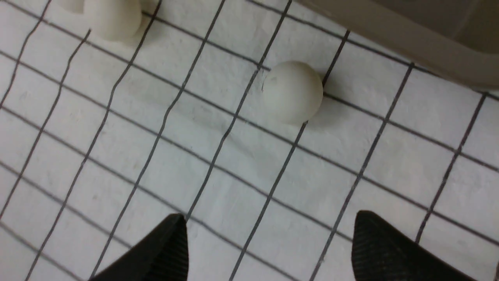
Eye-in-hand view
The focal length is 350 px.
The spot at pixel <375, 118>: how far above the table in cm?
0.0

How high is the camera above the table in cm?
25.3

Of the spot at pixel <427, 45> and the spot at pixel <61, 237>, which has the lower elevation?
spot at pixel <61, 237>

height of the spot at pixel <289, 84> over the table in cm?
3.4

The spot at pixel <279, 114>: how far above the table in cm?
2.4

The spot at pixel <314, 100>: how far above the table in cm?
2.6

